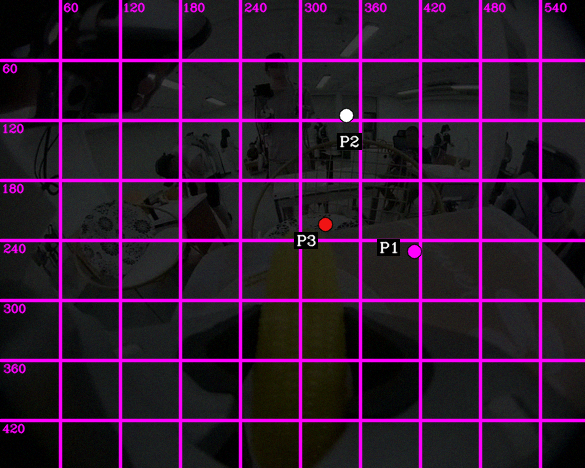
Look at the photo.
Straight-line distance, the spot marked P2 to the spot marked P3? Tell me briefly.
Around 569.6 centimetres.
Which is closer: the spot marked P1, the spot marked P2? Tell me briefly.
The spot marked P1 is nearer the lens.
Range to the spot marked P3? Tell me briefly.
Looks like 49.1 centimetres.
